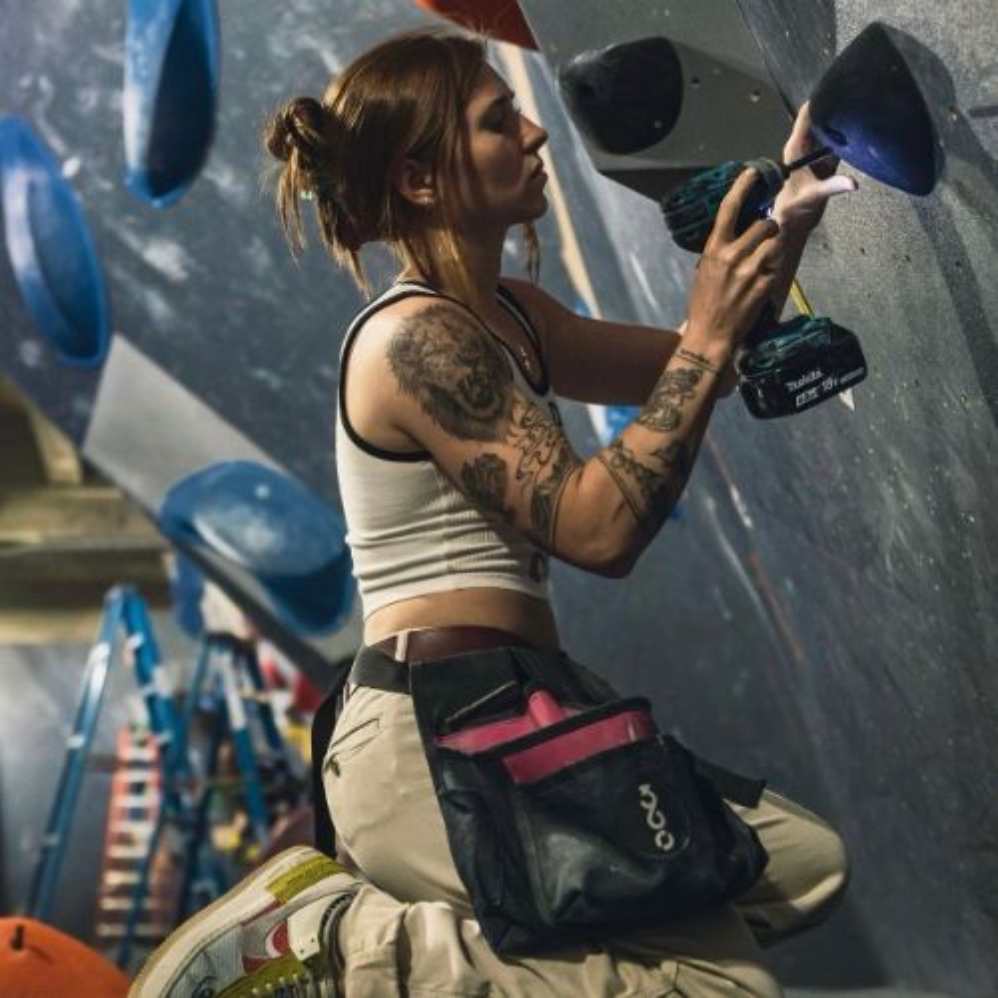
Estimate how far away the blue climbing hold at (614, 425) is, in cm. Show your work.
Edge pixels: (589, 412), (638, 412)
Real size ≈ 10.1 cm
Size in pixels = 638 - 589 = 49 px
Focal length ≈ 1990 px
Depth = focal length * real size / size in pixels = 1990 * 10.1 / 49 = 410.2 cm
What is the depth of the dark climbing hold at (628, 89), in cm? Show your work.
Edge pixels: (559, 91), (684, 91)
Real size ≈ 15.3 cm
Size in pixels = 684 - 559 = 125 px
Depth = focal length * real size / size in pixels = 1990 * 15.3 / 125 = 243.6 cm
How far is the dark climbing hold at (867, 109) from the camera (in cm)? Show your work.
Edge pixels: (851, 41), (927, 195)
Real size ≈ 17.4 cm
Size in pixels = sqrt((927 - 851)^2 + (195 - 41)^2) = 172 px
Depth = focal length * real size / size in pixels = 1990 * 17.4 / 172 = 201.3 cm
